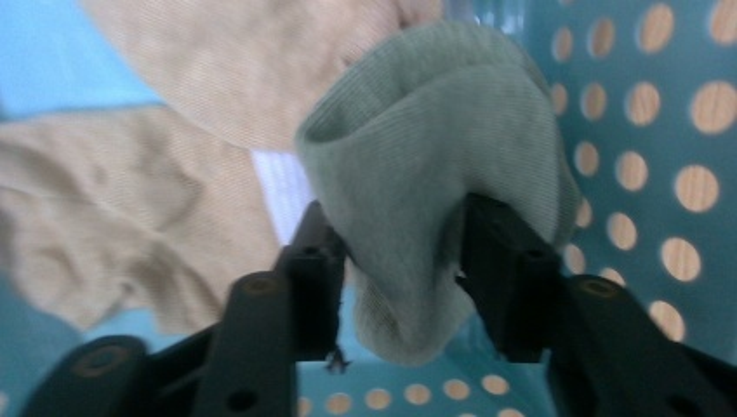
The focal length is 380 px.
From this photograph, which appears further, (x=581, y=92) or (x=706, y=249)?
(x=581, y=92)

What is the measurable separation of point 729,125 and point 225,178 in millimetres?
126

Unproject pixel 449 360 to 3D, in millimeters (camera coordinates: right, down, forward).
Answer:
(33, 61, 152)

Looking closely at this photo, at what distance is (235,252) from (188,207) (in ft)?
0.07

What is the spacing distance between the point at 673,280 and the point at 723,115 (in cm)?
3.4

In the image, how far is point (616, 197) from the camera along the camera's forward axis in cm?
9.2

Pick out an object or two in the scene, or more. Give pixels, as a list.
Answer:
- pale green sock [435, 174]

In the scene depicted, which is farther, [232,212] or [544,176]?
[232,212]

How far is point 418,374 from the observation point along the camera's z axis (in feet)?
0.48

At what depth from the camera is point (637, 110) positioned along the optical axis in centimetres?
8.3

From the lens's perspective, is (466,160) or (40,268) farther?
(40,268)

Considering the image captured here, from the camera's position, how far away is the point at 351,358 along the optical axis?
0.15 metres

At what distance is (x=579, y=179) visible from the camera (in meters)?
0.10

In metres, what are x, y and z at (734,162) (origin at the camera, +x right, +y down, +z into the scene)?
(0.064, -0.008, 0.065)

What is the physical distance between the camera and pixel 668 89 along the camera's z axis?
7.5cm

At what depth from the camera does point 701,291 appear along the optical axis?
2.88 inches

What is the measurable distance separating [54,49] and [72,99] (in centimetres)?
1.5

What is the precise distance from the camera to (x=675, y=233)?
7.7cm
